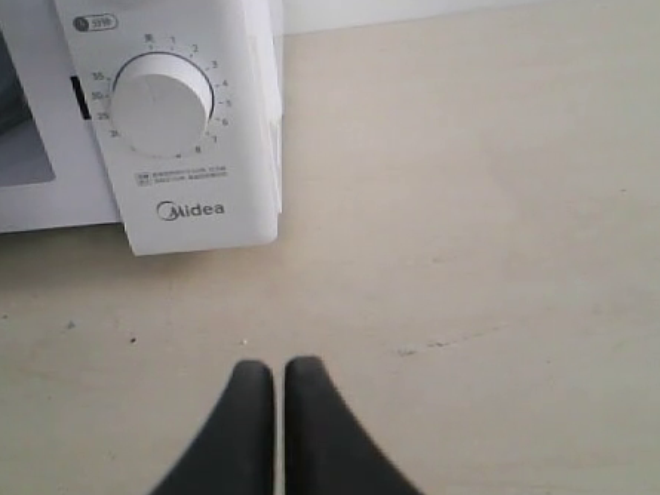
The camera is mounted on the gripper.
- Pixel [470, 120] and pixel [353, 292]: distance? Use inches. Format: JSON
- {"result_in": 7.6}
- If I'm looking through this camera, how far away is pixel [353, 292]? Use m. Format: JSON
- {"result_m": 0.392}
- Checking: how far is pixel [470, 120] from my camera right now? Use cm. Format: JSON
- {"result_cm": 52.2}
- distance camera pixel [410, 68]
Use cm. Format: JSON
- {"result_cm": 59.5}
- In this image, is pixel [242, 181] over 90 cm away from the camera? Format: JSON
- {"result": false}
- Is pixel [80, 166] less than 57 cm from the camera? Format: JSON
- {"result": true}
